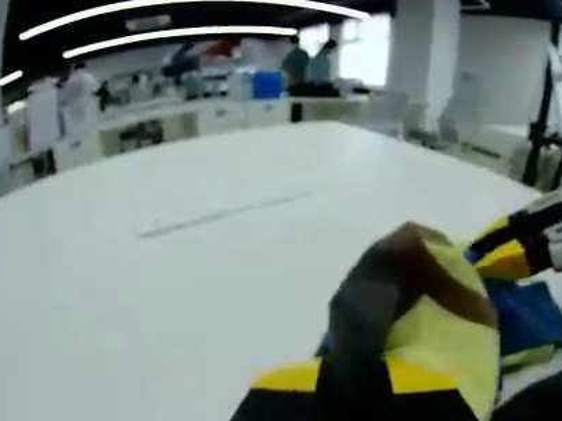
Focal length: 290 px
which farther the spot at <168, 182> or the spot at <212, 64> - the spot at <212, 64>
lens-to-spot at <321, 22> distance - 215.6 in
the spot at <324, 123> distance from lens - 42.7 in
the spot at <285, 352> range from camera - 7.5 in
